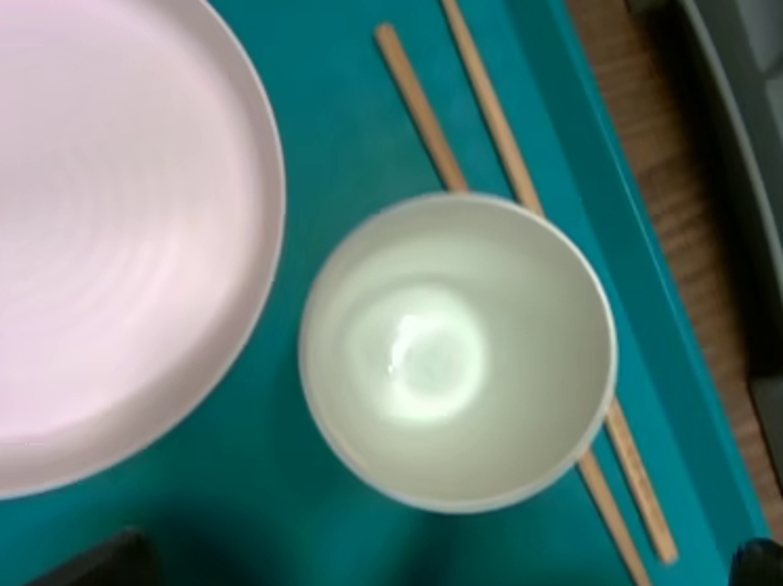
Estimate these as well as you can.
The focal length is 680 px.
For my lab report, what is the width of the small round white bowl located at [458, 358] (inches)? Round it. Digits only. 3
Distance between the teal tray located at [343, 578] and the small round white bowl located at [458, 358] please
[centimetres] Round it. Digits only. 10
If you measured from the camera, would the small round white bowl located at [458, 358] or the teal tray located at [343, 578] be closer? small round white bowl
